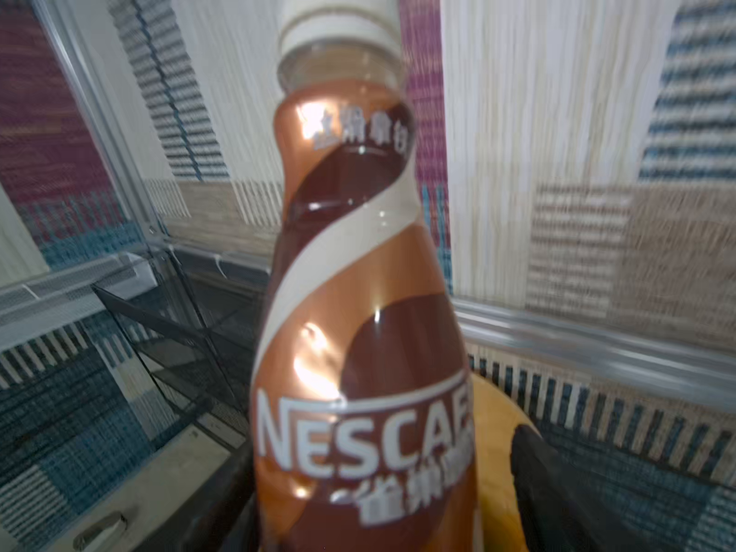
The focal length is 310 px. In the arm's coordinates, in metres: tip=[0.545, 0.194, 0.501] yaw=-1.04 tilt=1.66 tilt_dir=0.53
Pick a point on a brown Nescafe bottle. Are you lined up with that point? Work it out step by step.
Brown Nescafe bottle: pixel (364, 286)
Going straight down, the gripper lands at: (391, 450)
Gap right in the image ≈ -0.001 m
Gap up in the image ≈ -0.008 m (measured in the arm's xy plane; from this camera angle, the point appears above the landing spot)
Image right, in the arm's axes = (cos(yaw), sin(yaw)) = (cos(-1.04), sin(-1.04)) = (0.506, -0.862)
Image up, in the arm's axes = (-sin(yaw), cos(yaw)) = (0.862, 0.506)
Move = gap right * image right + gap up * image up = -0.001 * (0.506, -0.862) + (-0.008) * (0.862, 0.506) = (-0.007, -0.003) m
Target = tip + move = (0.545, 0.194) + (-0.007, -0.003) = (0.538, 0.191) m
Distance to move = sqrt((-0.007)^2 + (-0.003)^2) = 0.008 m
Lined up (within 0.02 m)? 0.008 < 0.02, so yes
